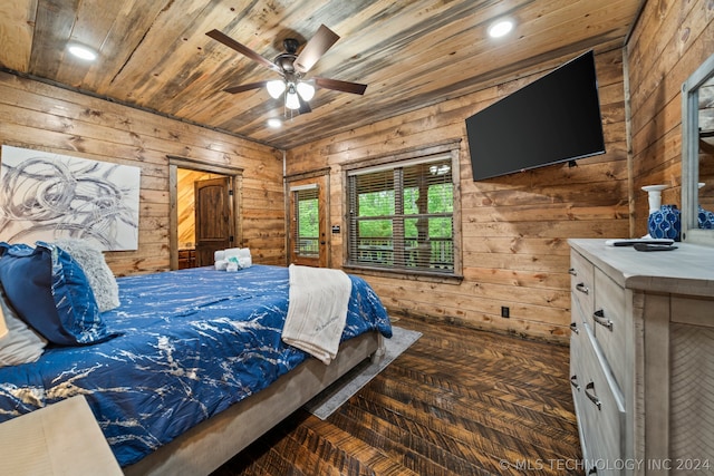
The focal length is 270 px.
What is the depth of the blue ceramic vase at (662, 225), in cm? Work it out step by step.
Edge pixels: (664, 204), (664, 239)
True span: about 17.4 cm
Span in pixels = 239 - 204 = 35 px
Distance from the camera = focal length * true span / span in pixels = 270 * 17.4 / 35 = 134.2 cm
